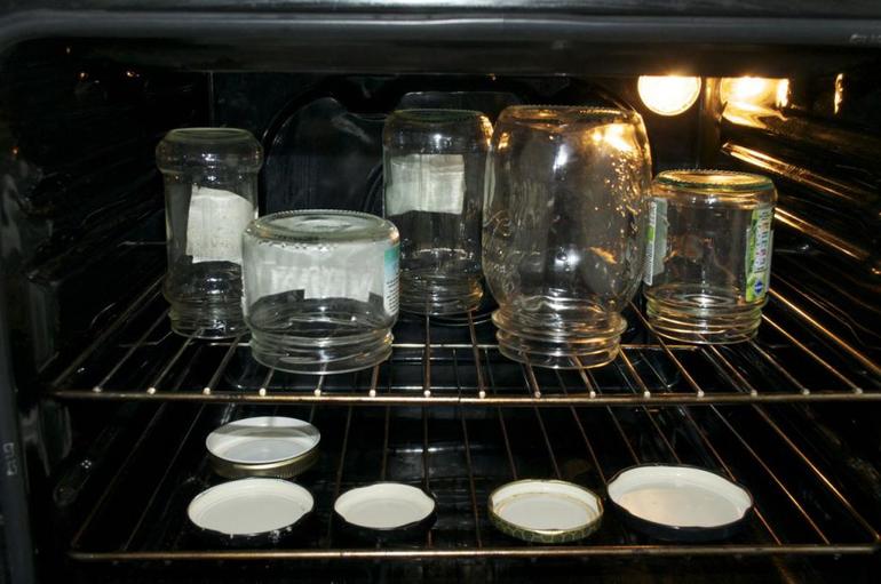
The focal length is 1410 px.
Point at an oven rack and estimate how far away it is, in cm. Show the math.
Pixel: (475, 472)
Edges: (97, 484), (830, 472)
Span in the image = √((830 − 97)² + (484 − 472)²) = 733 px
Actual span ≈ 45.2 cm
Distance = focal length × actual span ÷ span in the image = 1410 × 45.2 ÷ 733 = 86.9 cm
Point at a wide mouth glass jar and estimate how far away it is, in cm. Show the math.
Pixel: (565, 230)
Edges: (556, 367), (572, 109)
Span in the image = √((572 − 556)² + (367 − 109)²) = 258 px
Actual span ≈ 15.2 cm
Distance = focal length × actual span ÷ span in the image = 1410 × 15.2 ÷ 258 = 83.1 cm
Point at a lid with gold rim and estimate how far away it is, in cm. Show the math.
Pixel: (263, 447)
Edges: (208, 450), (319, 441)
Span in the image = √((319 − 208)² + (450 − 441)²) = 111 px
Actual span ≈ 6.9 cm
Distance = focal length × actual span ÷ span in the image = 1410 × 6.9 ÷ 111 = 87.6 cm
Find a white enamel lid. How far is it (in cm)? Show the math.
Pixel: (680, 496)
Edges: (609, 487), (752, 505)
Span in the image = √((752 − 609)² + (505 − 487)²) = 144 px
Actual span ≈ 8.4 cm
Distance = focal length × actual span ÷ span in the image = 1410 × 8.4 ÷ 144 = 82.2 cm
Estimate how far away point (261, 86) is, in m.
0.90
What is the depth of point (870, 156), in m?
0.74
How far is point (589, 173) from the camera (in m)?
0.83
